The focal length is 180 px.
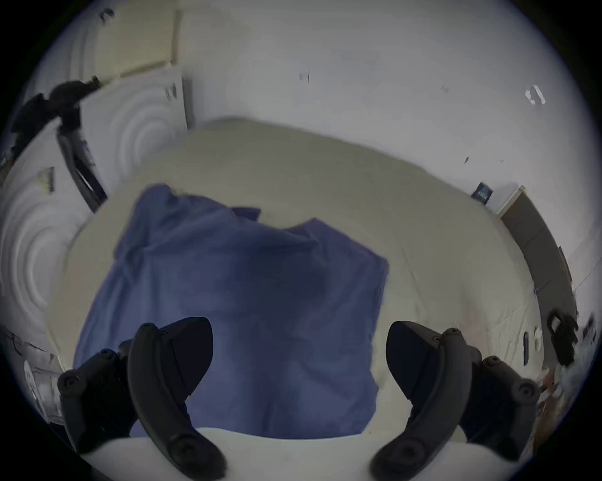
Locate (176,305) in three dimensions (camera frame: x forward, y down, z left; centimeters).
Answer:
(20.6, 9.3, 18.1)

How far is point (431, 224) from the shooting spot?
1.432ft

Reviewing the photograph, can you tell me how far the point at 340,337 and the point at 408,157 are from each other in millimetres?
955

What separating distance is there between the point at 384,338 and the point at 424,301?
4.91 inches

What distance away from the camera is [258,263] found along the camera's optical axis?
0.874 feet

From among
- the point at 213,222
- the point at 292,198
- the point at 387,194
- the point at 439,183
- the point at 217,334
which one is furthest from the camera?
the point at 439,183

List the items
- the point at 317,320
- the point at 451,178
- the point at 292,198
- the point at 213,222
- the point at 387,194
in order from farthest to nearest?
the point at 451,178
the point at 387,194
the point at 292,198
the point at 213,222
the point at 317,320

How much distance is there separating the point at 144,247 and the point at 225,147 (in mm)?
377

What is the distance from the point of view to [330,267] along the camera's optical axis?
0.287 meters

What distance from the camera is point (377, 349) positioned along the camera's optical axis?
22.1 centimetres

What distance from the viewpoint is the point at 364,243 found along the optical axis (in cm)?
33.4

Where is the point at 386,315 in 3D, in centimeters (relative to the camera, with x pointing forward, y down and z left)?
(25.4, 12.2, -13.9)

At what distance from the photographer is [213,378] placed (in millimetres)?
162

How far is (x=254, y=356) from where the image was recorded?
19.0cm

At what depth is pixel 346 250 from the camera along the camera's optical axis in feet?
1.028

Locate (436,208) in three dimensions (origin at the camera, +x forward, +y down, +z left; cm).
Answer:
(50.7, -11.8, -47.8)

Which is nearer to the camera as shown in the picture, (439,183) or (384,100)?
(384,100)

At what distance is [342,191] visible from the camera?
42.7 centimetres

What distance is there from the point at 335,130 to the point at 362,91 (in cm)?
24.3

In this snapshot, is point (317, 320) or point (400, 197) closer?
point (317, 320)

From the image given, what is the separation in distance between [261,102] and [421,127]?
2.623 ft

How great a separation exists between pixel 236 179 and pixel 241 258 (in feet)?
0.698
